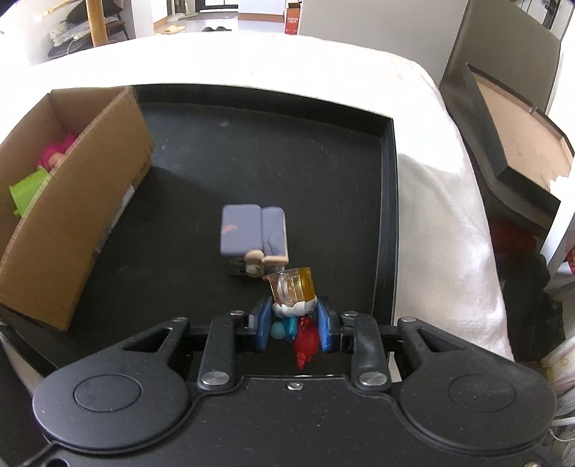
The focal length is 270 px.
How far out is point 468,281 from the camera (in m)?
0.200

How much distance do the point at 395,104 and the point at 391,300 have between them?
318mm

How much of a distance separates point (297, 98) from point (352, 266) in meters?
0.189

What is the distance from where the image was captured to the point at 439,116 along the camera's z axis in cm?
34.5

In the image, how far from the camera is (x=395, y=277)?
17.2cm

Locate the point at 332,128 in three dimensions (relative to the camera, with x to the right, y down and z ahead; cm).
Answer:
(4.2, -12.2, 28.3)

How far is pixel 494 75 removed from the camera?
0.464 meters

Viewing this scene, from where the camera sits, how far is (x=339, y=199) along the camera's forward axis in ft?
0.774

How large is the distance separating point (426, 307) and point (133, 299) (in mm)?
224

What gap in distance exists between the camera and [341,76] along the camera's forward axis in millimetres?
389

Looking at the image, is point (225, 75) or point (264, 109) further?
point (225, 75)

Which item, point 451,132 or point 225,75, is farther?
point 225,75

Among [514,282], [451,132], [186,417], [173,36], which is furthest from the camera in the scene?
[173,36]

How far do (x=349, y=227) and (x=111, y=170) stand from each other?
19.9 cm

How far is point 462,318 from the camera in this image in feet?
0.600

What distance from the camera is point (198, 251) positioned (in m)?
0.198

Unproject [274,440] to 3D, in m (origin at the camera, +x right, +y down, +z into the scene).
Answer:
(-0.004, 0.038, 0.039)

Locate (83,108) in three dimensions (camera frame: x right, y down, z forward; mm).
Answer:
(-207, -126, 178)

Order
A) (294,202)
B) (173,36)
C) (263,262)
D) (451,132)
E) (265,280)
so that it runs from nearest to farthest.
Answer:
1. (263,262)
2. (265,280)
3. (294,202)
4. (451,132)
5. (173,36)

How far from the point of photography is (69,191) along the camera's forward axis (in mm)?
128

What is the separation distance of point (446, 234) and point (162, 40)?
29.51 inches

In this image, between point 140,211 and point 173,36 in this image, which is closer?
point 140,211

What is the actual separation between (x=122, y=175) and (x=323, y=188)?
0.575 feet
